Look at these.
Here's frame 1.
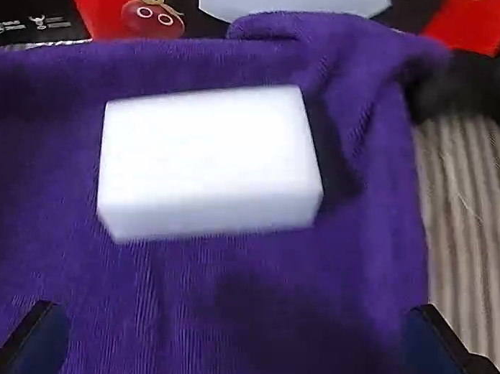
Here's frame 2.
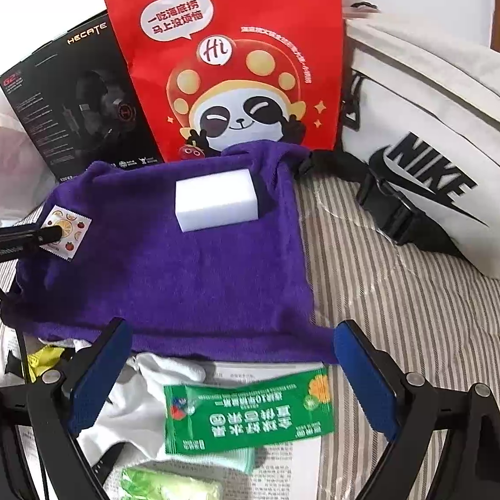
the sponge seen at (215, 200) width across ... 3 inches.
